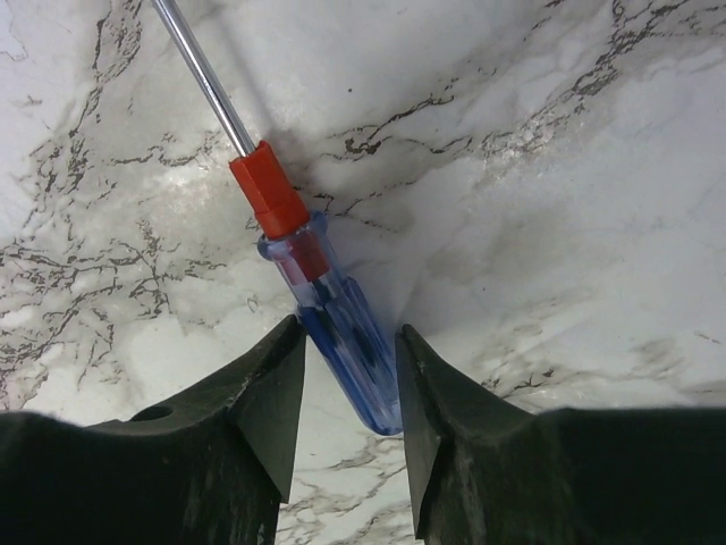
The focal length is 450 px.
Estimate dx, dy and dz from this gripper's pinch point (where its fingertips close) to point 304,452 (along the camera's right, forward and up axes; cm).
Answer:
(-2.0, 3.6, -5.4)

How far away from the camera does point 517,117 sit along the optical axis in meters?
0.114

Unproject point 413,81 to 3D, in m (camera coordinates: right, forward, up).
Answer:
(0.012, 0.112, 0.049)

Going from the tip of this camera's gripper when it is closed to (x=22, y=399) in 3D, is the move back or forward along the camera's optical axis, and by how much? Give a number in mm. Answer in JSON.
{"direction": "forward", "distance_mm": 34}

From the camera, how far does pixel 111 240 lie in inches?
5.58

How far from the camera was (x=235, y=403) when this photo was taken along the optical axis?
3.22 inches

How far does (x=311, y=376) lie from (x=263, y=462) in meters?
0.069

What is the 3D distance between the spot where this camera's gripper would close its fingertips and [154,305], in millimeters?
68

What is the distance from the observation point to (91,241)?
0.143 meters

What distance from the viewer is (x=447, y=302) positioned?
0.468 feet

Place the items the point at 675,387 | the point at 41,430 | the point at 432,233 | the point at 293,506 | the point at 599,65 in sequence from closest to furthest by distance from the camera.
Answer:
the point at 41,430 < the point at 599,65 < the point at 432,233 < the point at 675,387 < the point at 293,506

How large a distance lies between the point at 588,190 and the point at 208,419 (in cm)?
11.0

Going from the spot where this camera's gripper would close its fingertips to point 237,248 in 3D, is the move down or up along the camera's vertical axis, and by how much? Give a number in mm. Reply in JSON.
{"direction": "up", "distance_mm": 28}

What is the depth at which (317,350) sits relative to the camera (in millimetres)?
157

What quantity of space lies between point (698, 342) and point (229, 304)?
0.154 meters

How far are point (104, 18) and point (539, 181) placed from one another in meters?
0.120

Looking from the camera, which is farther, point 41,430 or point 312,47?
point 312,47

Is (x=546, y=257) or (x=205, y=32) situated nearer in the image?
(x=205, y=32)

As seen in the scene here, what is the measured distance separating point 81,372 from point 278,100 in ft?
0.443

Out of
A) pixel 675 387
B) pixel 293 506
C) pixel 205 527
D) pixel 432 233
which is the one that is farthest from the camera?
pixel 293 506

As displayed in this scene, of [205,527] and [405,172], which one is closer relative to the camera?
[205,527]

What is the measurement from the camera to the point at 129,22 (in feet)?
0.361

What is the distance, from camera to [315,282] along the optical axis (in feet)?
0.409

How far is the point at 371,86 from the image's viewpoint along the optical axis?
11.3 centimetres

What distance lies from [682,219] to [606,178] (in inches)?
1.02

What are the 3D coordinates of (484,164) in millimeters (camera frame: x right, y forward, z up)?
(32, 120, 30)

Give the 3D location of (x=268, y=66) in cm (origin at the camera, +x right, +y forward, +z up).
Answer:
(-2.5, 11.3, 5.3)
